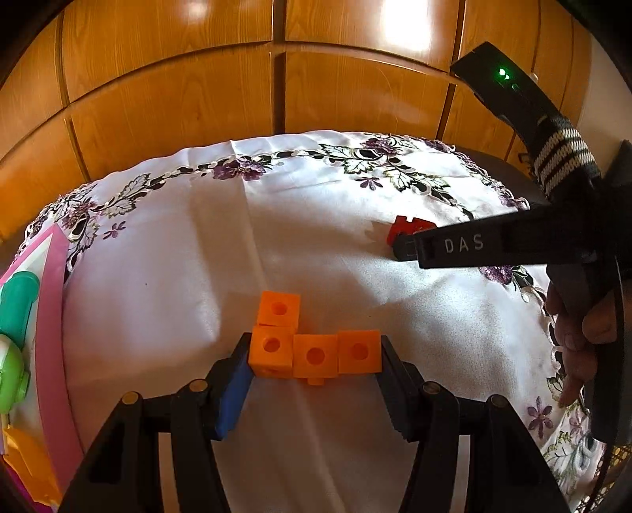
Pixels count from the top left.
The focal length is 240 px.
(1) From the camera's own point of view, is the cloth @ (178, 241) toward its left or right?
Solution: Left
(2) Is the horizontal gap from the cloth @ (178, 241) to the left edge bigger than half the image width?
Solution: No
